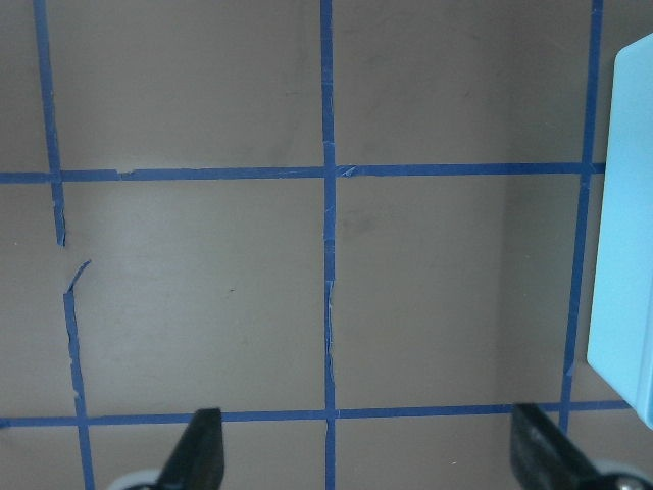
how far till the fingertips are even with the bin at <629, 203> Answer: Close to 25.1 cm.
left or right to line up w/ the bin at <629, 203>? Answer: right
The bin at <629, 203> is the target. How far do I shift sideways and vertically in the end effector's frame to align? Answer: The gripper should go 24.2 cm to the right and 6.6 cm up.
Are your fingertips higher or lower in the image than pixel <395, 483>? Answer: In the image, the fingertips appear higher than pixel <395, 483>.
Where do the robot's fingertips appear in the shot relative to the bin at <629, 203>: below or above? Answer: The robot's fingertips appear below the bin at <629, 203> in the shot.
